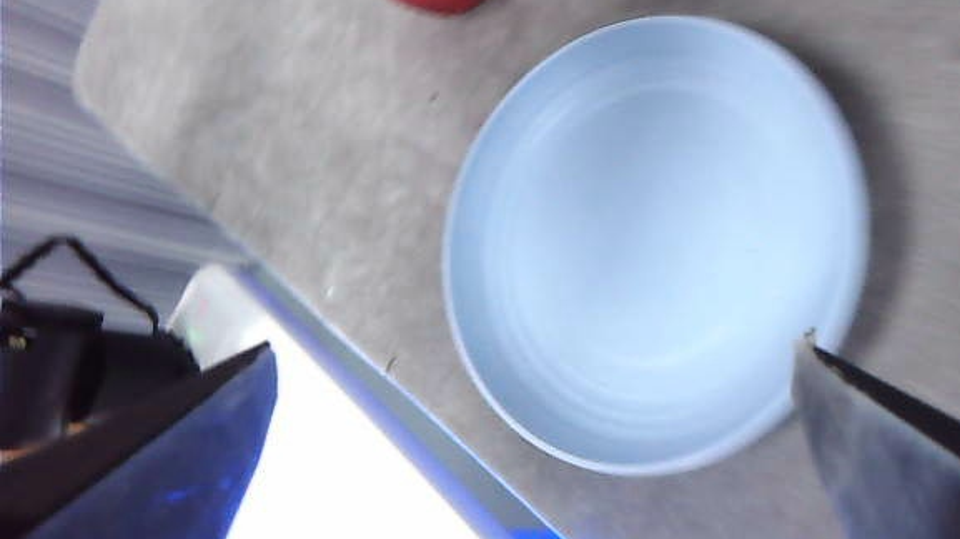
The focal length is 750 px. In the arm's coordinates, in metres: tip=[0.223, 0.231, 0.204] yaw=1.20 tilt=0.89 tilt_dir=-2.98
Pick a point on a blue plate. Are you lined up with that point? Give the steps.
Blue plate: at (659, 215)
Going straight down, the gripper lands at: (808, 441)
Offset right in the image: about -0.052 m
Offset up in the image: about 0.098 m
Image right, in the arm's axes = (cos(yaw), sin(yaw)) = (cos(1.20), sin(1.20)) = (0.362, 0.932)
Image up, in the arm's axes = (-sin(yaw), cos(yaw)) = (-0.932, 0.362)
Move = offset right * image right + offset up * image up = -0.052 * (0.362, 0.932) + 0.098 * (-0.932, 0.362) = (-0.110, -0.013) m
New position = tip + move = (0.223, 0.231) + (-0.110, -0.013) = (0.113, 0.218) m
Distance to move = sqrt((-0.110)^2 + (-0.013)^2) = 0.111 m
Lined up (within 0.02 m)? 0.111 >= 0.02, so no
